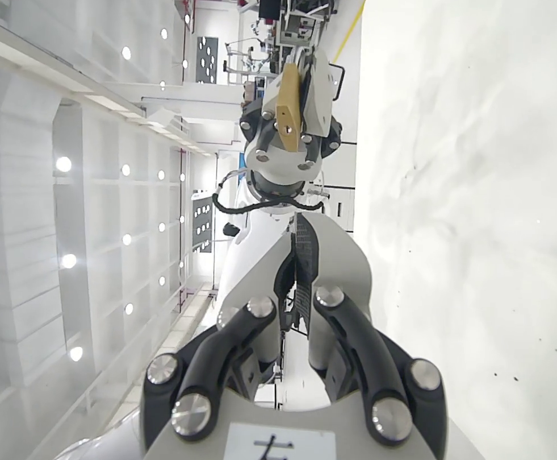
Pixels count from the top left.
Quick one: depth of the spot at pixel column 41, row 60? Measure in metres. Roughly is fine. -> About 2.42 m
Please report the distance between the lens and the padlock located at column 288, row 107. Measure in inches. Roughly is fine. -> About 6 in
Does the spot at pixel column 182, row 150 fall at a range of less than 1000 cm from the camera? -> Yes
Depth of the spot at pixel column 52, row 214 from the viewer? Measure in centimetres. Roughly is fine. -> About 314 cm
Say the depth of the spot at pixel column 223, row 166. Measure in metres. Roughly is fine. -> About 5.92 m
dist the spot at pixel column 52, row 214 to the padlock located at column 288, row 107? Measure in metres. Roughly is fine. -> About 4.03 m
